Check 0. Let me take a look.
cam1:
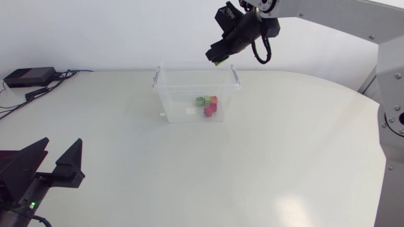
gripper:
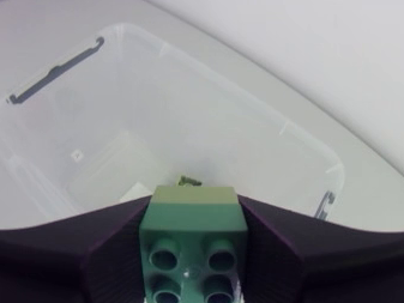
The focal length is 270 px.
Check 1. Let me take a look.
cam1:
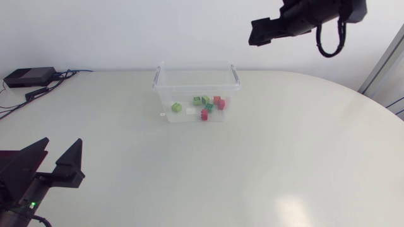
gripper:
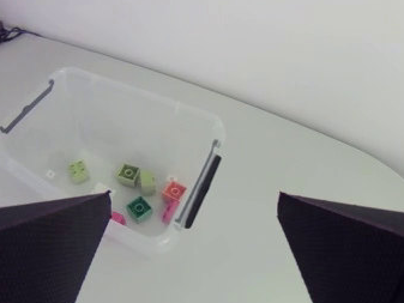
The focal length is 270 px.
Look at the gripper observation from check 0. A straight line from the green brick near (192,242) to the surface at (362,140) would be 52.7 cm long.
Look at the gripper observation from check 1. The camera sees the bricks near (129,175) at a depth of 46.1 cm.
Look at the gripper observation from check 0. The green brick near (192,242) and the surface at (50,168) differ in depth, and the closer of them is the green brick near (192,242).
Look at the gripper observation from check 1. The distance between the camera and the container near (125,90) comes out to 37.2 cm.
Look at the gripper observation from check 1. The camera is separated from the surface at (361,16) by 39.2 cm.
